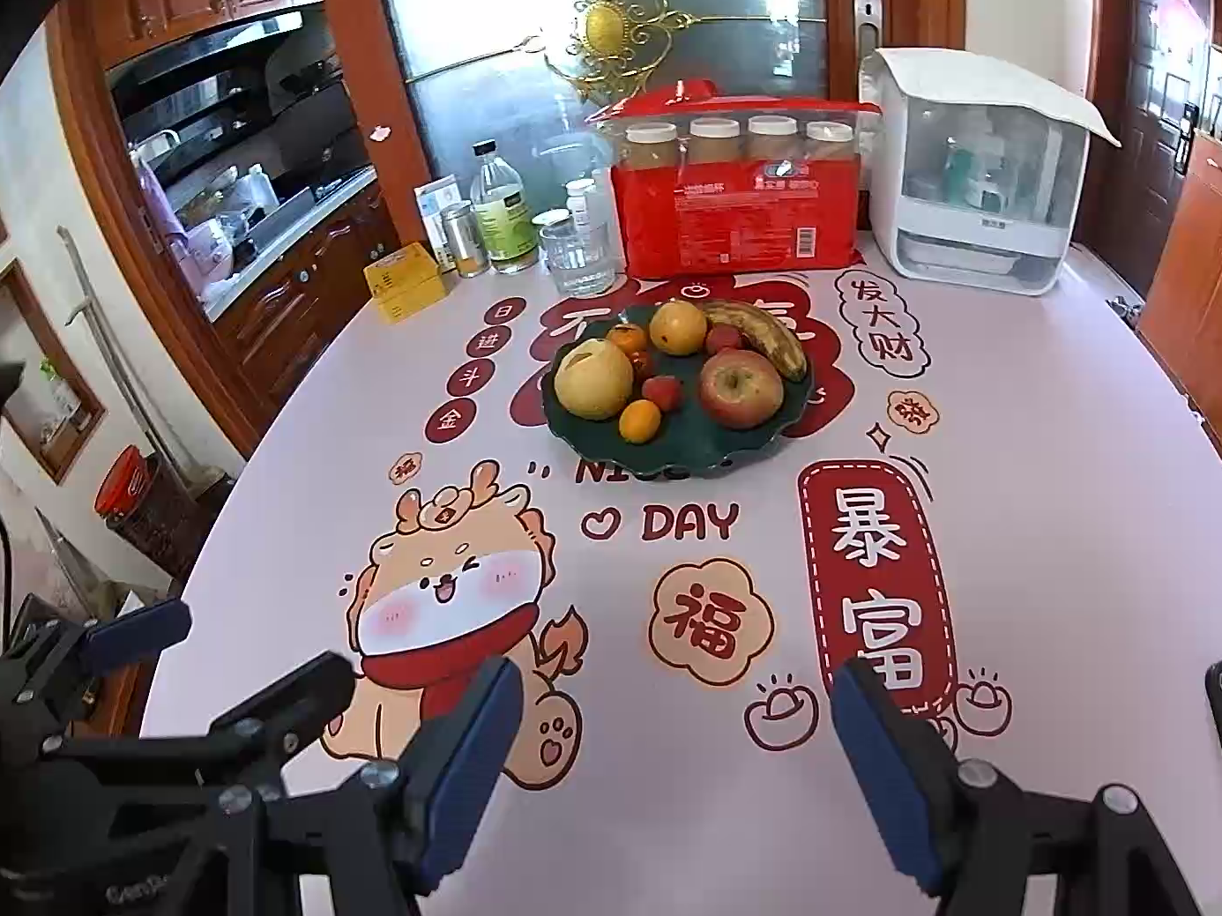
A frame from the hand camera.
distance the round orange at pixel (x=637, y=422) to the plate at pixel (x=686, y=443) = 4.3 cm
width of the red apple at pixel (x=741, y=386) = 6.5 cm
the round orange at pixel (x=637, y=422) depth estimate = 42.6 cm
